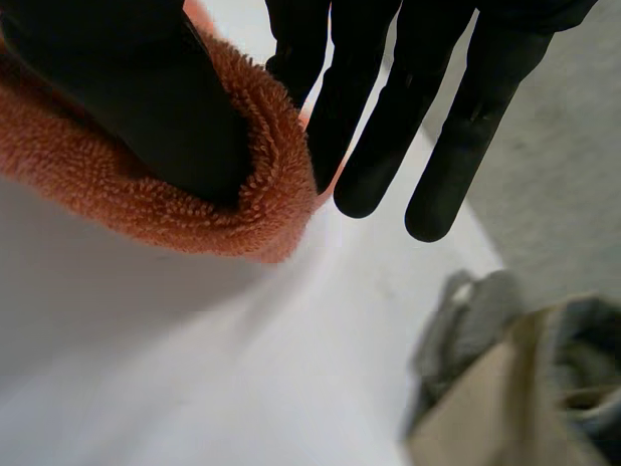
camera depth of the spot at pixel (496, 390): 24.5 centimetres
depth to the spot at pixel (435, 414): 24.6 centimetres
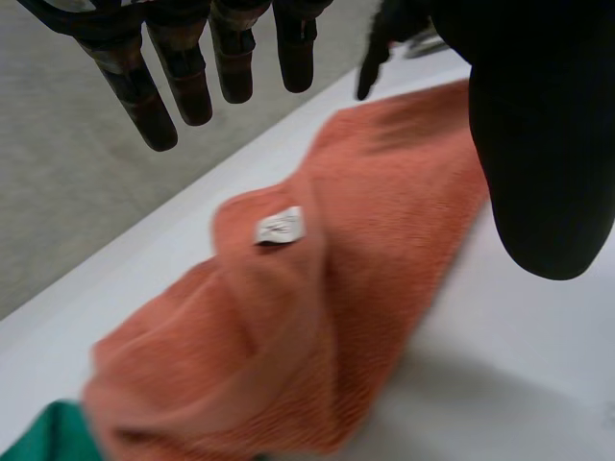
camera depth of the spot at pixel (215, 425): 17.6 centimetres
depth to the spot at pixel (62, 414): 23.8 centimetres
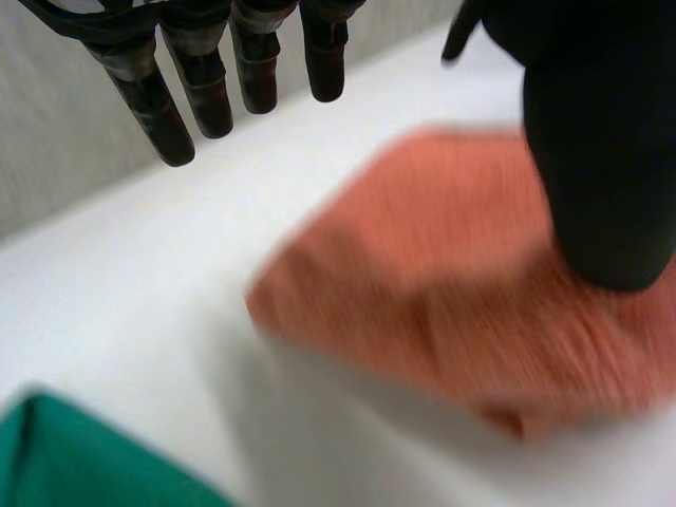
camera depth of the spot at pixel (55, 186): 56.3 centimetres
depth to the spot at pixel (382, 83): 60.6 centimetres
